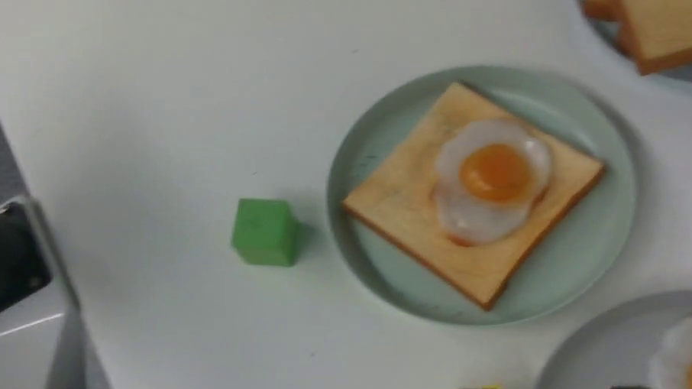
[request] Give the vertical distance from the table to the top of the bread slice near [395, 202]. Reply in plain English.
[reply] It reaches 20 mm.
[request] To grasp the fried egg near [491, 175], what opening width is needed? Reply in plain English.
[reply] I'd estimate 66 mm.
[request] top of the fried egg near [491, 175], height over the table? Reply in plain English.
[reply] It reaches 28 mm.
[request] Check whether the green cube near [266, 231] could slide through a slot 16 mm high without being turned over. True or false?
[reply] false
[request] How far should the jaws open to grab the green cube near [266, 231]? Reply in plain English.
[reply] Just about 43 mm.
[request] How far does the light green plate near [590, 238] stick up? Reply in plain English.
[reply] It stands 18 mm high.
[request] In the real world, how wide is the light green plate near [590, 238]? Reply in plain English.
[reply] Around 186 mm across.
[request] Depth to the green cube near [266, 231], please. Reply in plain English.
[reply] Maybe 451 mm.
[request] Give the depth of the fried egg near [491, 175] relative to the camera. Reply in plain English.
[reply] 430 mm or so.
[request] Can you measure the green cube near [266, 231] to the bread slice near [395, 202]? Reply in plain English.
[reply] About 86 mm apart.
